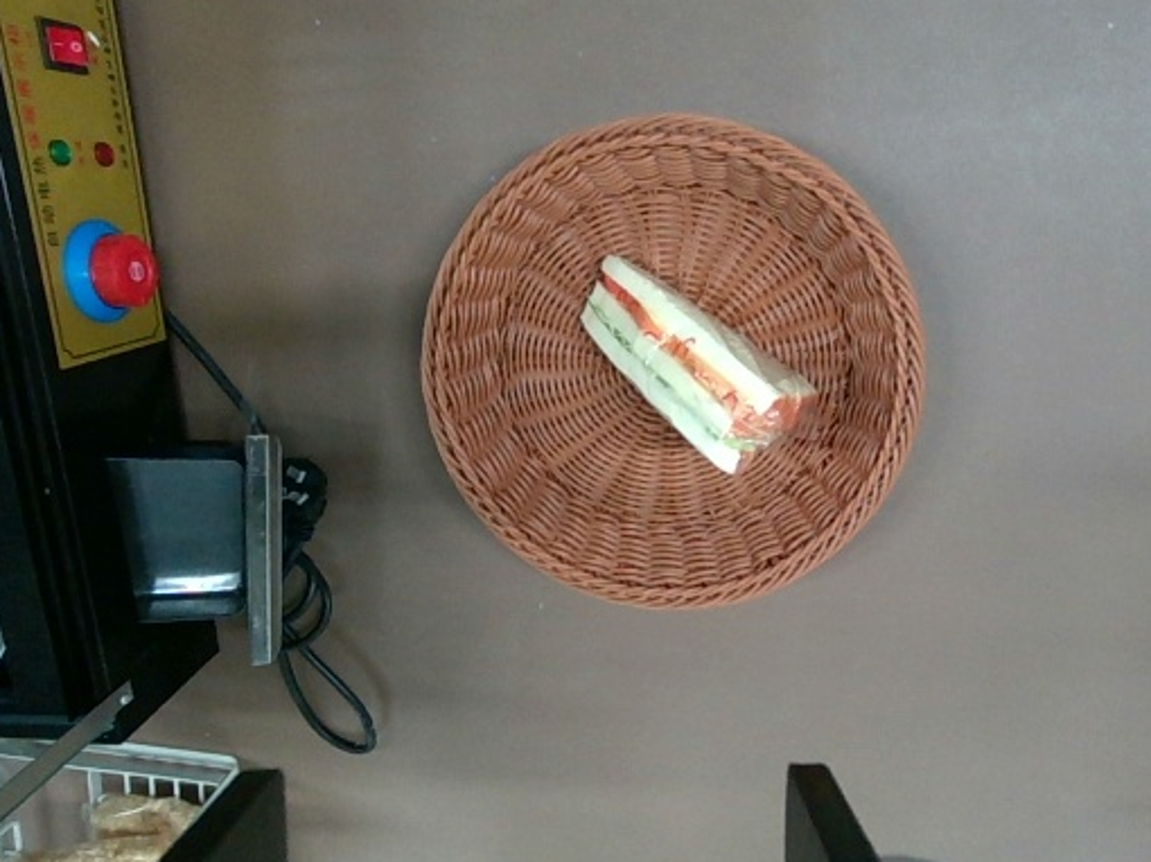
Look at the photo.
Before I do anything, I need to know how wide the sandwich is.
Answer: My estimate is 2.2 in.
